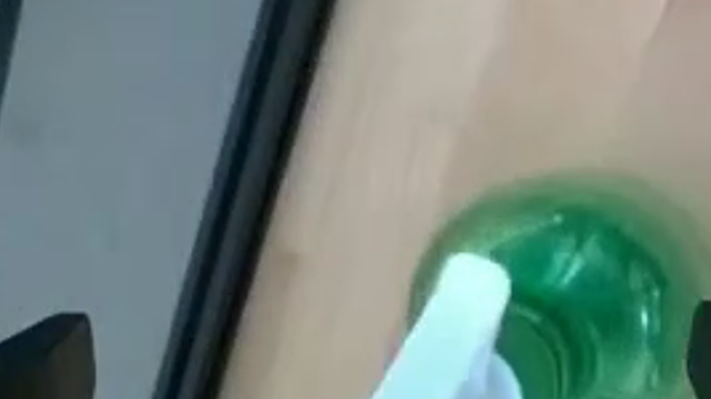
The distance from the camera to point column 363, row 142 is 12.5 in.
Point column 427, row 75 is at a depth of 12.0 in.
The depth of point column 520, row 182 is 11.5 in.
